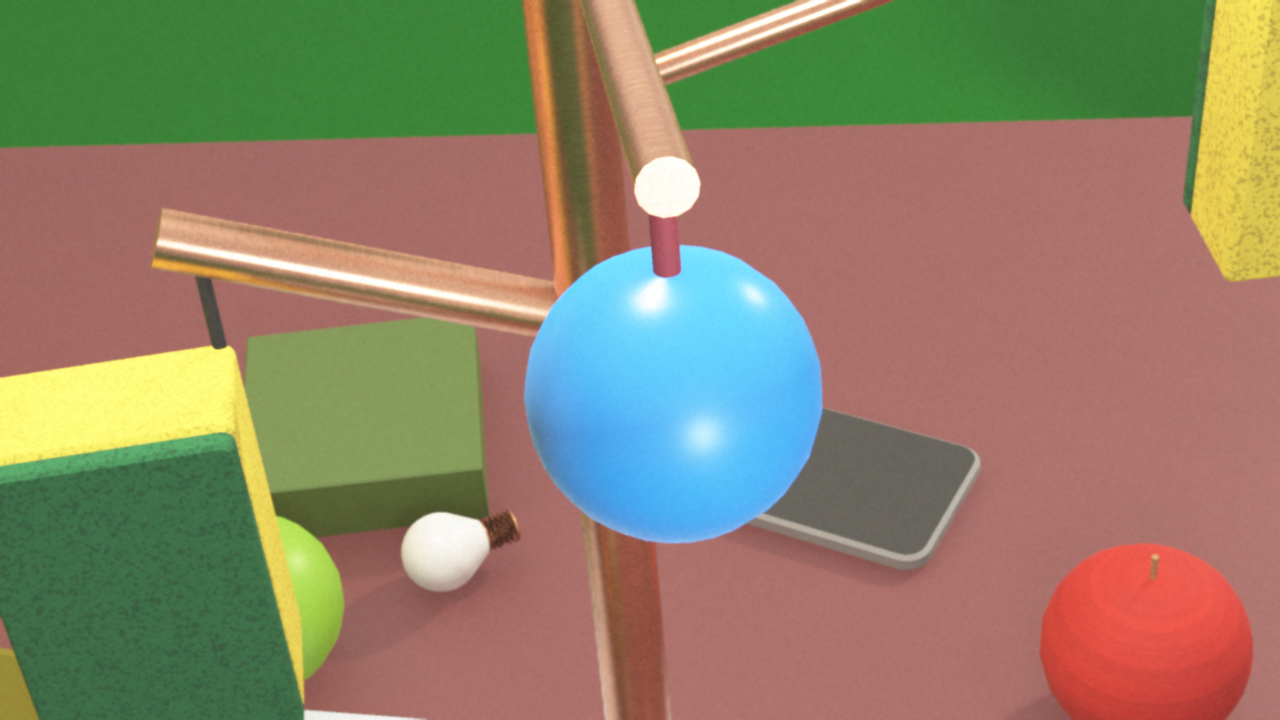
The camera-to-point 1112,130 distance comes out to 1103 mm.
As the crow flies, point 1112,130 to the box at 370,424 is 428 mm.
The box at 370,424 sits 916 mm from the camera.
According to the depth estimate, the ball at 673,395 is 269 mm from the camera.
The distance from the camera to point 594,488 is 277 mm.
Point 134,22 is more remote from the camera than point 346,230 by 2100 mm.
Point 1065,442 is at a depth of 920 mm.
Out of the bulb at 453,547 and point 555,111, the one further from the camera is the bulb at 453,547.
